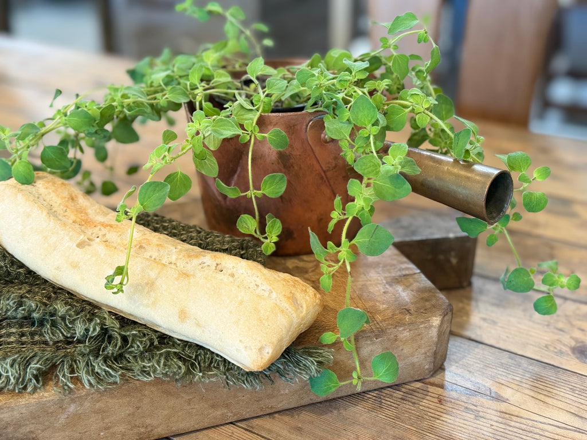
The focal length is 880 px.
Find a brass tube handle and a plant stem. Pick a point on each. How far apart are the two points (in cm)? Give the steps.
Brass tube handle: at (462, 185), depth ≈ 55.4 cm
Plant stem: at (512, 247), depth ≈ 55.0 cm
Gap in the image plane ≈ 5.0 cm
Depth gap = 55.4 − 55.0 = 0.4 cm
Straight-line distance = √(gap in the image plane² + depth gap²) = √(5.0² + 0.4²) = 5.0 cm
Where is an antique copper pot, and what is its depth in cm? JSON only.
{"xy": [300, 191], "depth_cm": 61.8}
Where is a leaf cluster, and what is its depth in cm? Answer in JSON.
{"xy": [514, 216], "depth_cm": 59.6}
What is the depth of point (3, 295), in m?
0.561
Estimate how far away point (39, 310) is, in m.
0.553
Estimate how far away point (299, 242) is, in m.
0.646
